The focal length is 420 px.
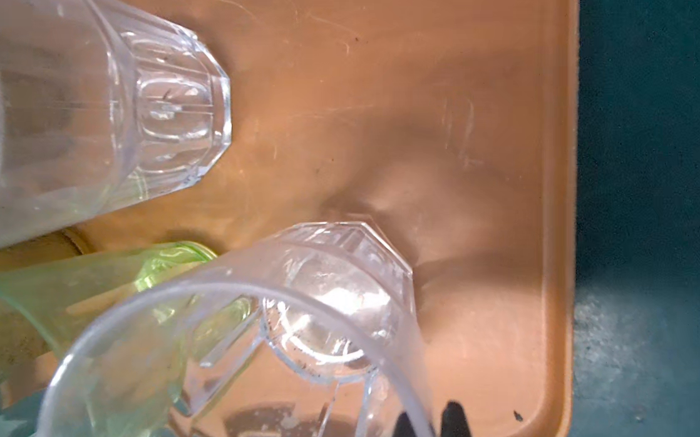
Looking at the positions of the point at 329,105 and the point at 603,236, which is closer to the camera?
the point at 603,236

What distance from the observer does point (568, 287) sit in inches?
5.52

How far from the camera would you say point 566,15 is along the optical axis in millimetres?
126

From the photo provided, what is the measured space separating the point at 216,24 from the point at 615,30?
15.8 cm

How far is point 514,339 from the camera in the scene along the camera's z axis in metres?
0.159

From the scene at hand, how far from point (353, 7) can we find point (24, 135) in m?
0.108

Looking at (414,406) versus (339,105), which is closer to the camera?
(414,406)

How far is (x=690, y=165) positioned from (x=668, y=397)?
79 mm

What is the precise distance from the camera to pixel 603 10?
0.129 meters

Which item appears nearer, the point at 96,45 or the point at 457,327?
the point at 96,45

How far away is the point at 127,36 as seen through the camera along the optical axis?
14.6 cm

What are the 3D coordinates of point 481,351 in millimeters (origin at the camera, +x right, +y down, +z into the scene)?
(53, 49, 165)

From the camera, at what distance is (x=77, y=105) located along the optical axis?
0.126 meters

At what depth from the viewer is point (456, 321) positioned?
0.167 metres

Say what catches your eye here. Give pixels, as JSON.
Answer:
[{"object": "held clear glass", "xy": [332, 301]}]

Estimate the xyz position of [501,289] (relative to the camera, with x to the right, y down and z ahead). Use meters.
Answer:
(0.059, 0.025, 0.157)

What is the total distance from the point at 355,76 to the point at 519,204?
0.258ft

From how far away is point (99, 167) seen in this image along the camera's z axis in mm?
138
